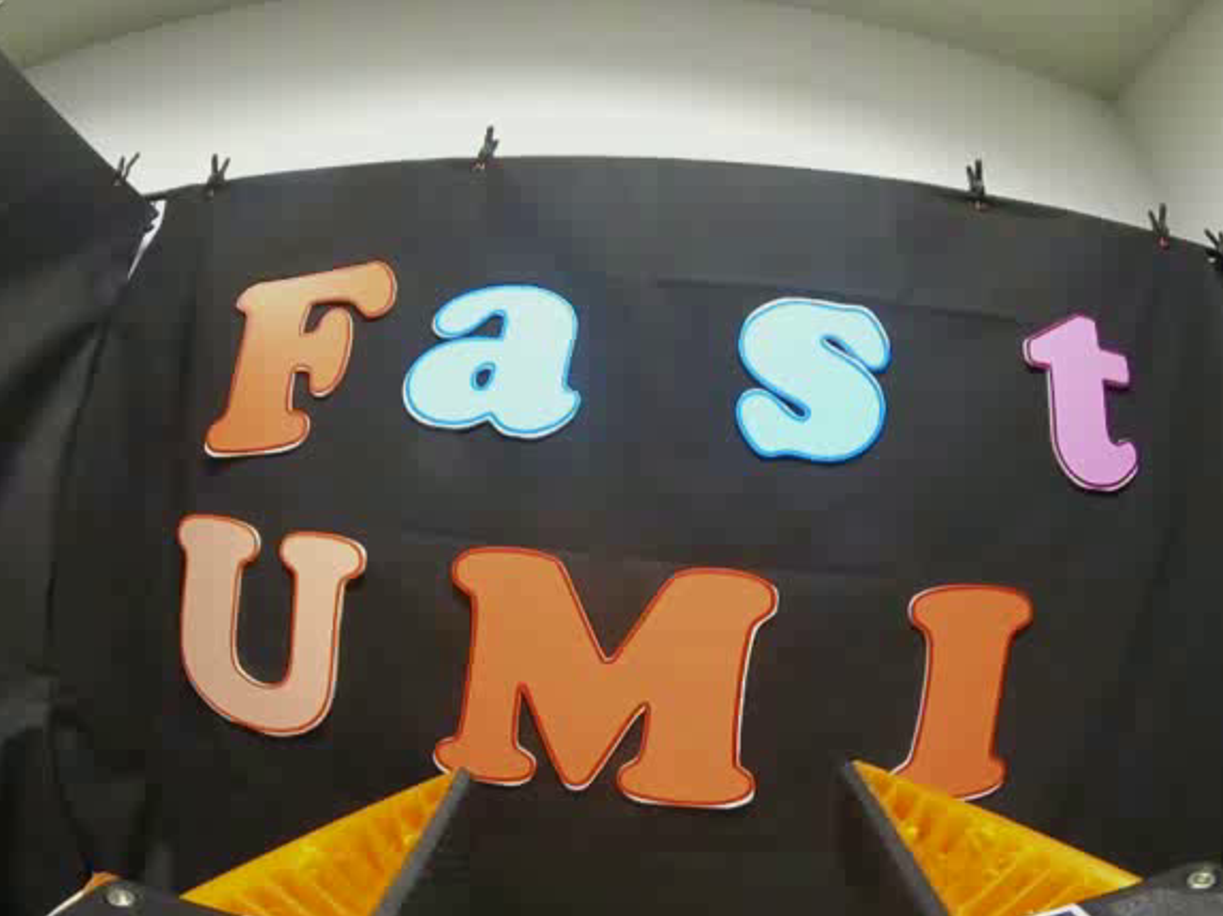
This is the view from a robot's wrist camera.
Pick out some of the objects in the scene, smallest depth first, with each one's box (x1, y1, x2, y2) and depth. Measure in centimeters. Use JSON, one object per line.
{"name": "orange letter", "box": [896, 585, 1033, 801], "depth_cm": 77.3}
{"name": "orange letter", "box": [435, 549, 779, 809], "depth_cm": 77.5}
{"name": "orange letter", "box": [177, 515, 367, 737], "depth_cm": 82.0}
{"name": "purple letter t", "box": [1022, 314, 1138, 491], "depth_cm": 84.6}
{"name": "light blue letter", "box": [736, 299, 890, 463], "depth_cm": 88.2}
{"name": "light blue letter", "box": [403, 286, 581, 440], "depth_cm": 89.1}
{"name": "orange letter", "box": [203, 260, 397, 459], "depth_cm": 91.0}

